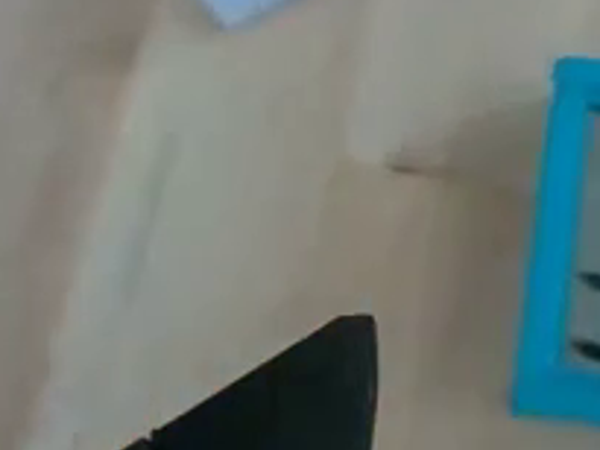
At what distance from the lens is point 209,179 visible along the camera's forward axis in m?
0.197

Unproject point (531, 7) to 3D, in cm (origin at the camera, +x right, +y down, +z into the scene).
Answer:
(4.6, -4.3, 18.3)

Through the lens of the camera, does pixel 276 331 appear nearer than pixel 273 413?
No

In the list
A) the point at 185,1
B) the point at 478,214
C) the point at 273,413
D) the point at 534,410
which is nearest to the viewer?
the point at 273,413

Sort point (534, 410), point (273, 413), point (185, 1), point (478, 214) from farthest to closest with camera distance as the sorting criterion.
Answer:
point (185, 1) → point (478, 214) → point (534, 410) → point (273, 413)

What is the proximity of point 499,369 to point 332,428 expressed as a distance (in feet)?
0.285

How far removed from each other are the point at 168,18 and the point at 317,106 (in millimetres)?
38

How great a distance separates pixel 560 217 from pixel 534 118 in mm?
27

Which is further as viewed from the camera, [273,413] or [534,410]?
[534,410]

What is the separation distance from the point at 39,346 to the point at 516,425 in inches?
3.70

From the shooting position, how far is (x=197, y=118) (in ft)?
0.657

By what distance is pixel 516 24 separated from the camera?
183 mm

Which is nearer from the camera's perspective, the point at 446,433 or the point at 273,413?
the point at 273,413

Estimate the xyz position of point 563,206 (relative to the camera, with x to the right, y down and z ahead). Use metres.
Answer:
(0.045, -0.003, 0.159)

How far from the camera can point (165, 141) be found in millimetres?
201

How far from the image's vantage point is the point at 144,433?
19.0 centimetres

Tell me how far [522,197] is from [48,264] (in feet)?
0.309

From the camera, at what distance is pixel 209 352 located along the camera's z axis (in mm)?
190

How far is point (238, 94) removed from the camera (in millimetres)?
199

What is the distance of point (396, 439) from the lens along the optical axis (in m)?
0.174

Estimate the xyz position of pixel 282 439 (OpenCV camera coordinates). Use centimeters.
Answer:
(-0.1, 1.7, 7.9)

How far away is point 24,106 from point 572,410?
0.129 m

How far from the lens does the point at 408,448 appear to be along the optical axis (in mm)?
173
